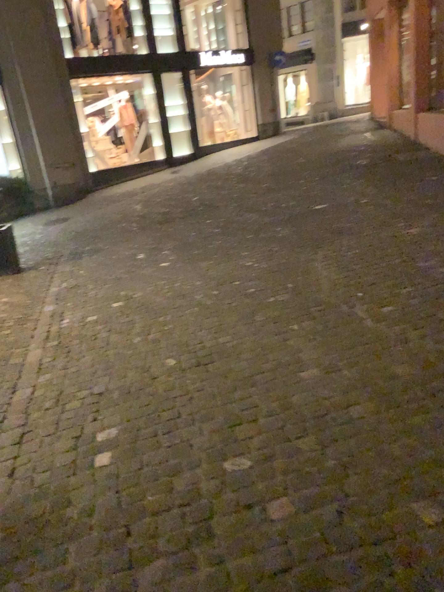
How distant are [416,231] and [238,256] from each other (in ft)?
5.57

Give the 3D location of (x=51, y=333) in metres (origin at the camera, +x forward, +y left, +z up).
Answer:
(4.00, 1.38, -0.35)

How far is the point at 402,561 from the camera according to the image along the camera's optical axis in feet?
4.79

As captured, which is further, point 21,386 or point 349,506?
point 21,386

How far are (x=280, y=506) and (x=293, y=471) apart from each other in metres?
0.19

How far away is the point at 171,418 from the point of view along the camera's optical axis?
7.95 feet

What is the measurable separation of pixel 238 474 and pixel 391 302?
1738 millimetres

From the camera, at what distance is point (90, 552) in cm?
171

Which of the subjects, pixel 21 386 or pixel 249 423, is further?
pixel 21 386

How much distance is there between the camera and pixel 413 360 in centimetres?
248

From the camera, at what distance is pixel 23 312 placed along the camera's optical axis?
4672 millimetres

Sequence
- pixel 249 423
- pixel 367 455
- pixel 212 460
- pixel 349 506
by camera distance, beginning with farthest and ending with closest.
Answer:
pixel 249 423, pixel 212 460, pixel 367 455, pixel 349 506

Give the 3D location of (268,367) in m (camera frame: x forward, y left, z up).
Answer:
(2.73, -0.26, -0.43)

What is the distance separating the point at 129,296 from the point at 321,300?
1.86 meters

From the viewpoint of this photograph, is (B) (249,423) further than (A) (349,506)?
Yes

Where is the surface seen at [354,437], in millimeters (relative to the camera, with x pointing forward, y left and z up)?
(2031, -547, -608)

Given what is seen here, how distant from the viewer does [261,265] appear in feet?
14.8

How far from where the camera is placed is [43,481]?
2.17 meters

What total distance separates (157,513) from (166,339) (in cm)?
165

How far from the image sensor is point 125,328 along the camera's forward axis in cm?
377

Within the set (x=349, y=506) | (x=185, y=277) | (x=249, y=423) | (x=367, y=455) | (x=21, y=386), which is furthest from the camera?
(x=185, y=277)

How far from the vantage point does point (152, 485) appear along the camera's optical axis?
198cm

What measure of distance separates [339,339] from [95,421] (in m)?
1.43
